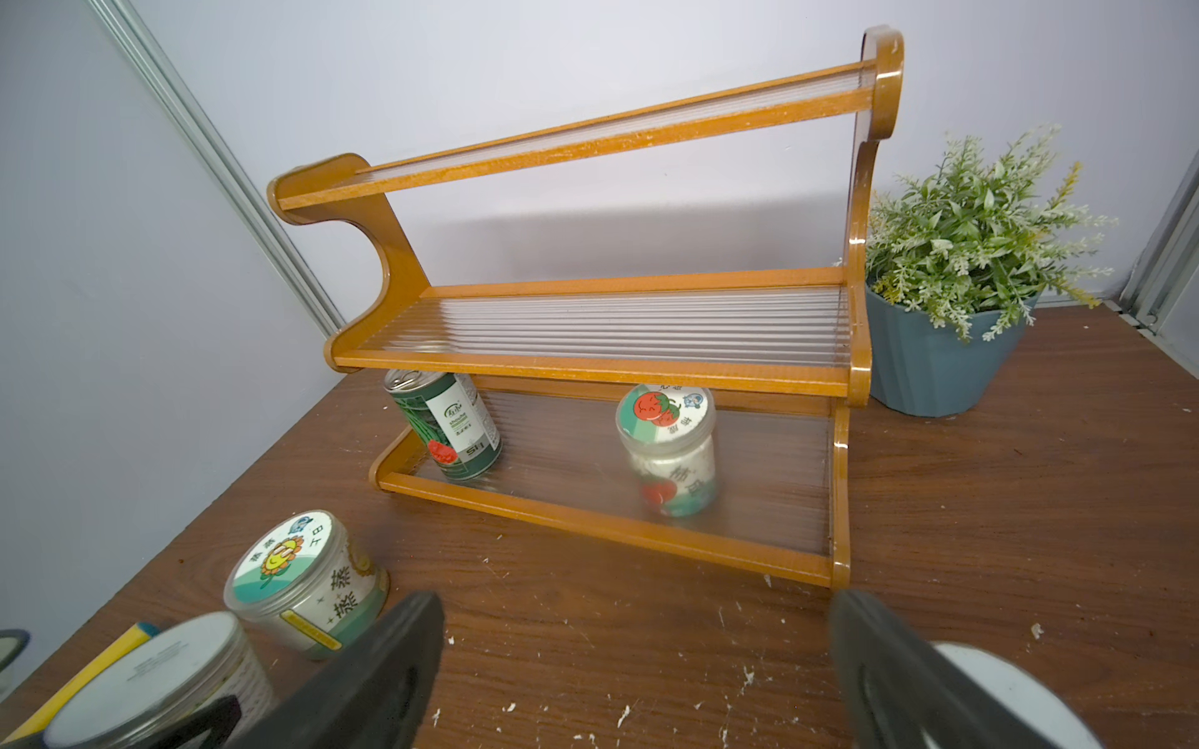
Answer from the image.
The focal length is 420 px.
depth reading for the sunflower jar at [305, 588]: 33 centimetres
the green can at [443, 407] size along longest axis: 13 centimetres
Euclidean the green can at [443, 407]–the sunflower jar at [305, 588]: 17 centimetres
